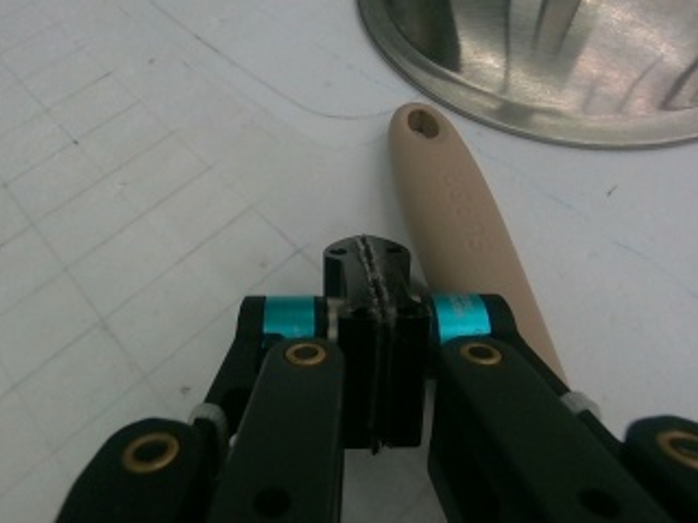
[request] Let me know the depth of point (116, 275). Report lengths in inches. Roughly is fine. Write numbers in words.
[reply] four inches
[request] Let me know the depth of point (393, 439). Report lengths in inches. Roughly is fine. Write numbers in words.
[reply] three inches
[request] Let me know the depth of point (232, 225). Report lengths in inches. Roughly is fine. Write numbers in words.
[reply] five inches
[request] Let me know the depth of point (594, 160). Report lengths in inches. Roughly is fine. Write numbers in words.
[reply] five inches
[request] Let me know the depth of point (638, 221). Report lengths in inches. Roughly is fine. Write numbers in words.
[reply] five inches
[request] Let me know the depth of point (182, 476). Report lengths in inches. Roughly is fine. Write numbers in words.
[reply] two inches
